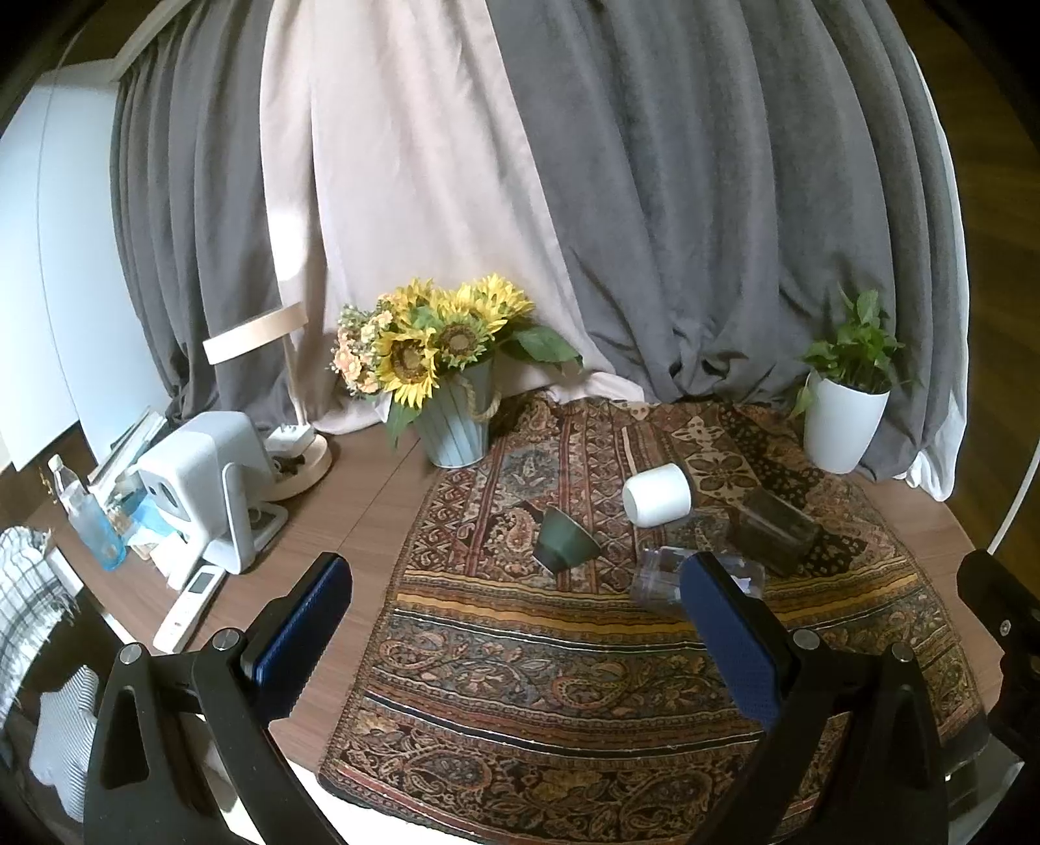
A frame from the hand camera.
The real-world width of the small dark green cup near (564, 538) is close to 6.1 centimeters.
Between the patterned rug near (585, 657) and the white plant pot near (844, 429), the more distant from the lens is the white plant pot.
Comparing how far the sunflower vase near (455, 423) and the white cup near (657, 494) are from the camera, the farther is the sunflower vase.
